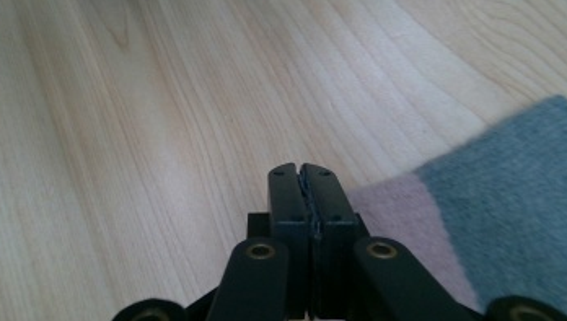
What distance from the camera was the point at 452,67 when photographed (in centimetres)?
14.8

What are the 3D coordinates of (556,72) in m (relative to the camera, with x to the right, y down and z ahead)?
(0.109, -0.035, 0.146)

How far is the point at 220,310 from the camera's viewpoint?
0.054 metres

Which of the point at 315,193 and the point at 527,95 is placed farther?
the point at 527,95

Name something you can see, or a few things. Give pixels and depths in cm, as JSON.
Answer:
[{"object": "grey glove", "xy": [528, 241], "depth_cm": 13.0}]

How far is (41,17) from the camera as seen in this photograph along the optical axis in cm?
16.4

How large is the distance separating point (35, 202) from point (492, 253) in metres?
0.180

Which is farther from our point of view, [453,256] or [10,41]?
[10,41]

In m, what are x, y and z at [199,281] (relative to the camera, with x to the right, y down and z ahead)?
(-0.032, 0.045, 0.131)

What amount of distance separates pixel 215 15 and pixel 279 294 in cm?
13.8

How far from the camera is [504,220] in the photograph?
0.132m

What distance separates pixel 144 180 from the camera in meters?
0.142

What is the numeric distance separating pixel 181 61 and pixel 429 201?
11.7cm

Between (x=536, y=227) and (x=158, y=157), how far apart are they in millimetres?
146

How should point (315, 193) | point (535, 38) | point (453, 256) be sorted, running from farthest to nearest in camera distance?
point (535, 38), point (453, 256), point (315, 193)

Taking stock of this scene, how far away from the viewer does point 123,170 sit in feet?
0.470

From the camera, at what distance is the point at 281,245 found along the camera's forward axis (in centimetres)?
7.1

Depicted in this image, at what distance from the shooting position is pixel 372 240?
0.074 meters
